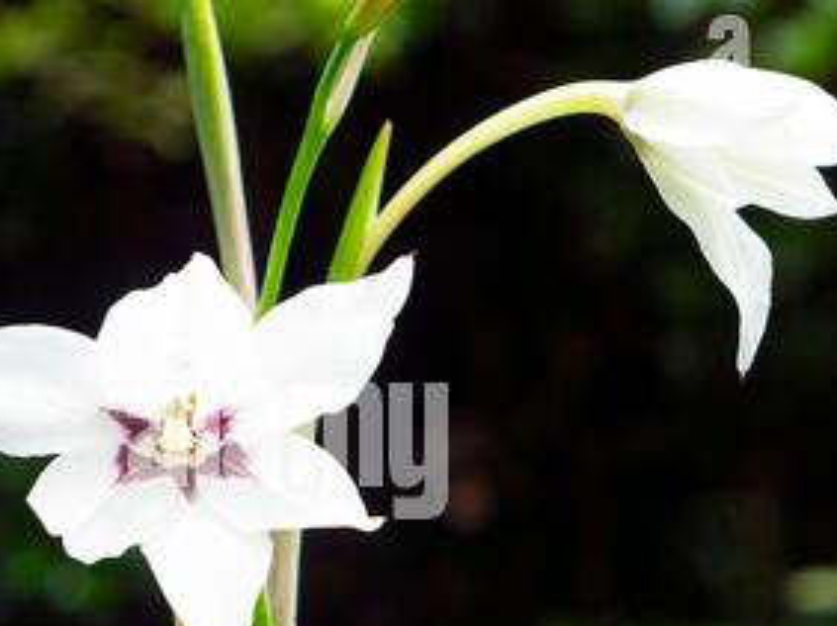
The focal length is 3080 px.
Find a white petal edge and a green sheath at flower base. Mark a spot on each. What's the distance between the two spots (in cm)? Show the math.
White petal edge: pixel (10, 384), depth ≈ 47.4 cm
Green sheath at flower base: pixel (310, 152), depth ≈ 49.1 cm
Gap across the image ≈ 6.0 cm
Depth gap = 49.1 - 47.4 = 1.7 cm
Straight-line distance = √(gap across the image² + depth gap²) = √(6.0² + 1.7²) = 6.2 cm
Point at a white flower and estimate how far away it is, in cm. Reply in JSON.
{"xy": [176, 428], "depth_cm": 48.1}
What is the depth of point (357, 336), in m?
0.466
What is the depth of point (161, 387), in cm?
48.2
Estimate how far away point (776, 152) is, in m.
0.486
